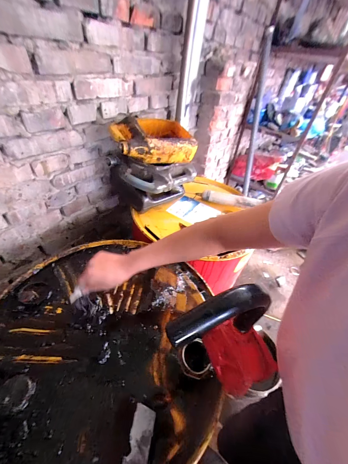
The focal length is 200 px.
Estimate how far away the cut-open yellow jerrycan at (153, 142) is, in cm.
72.8
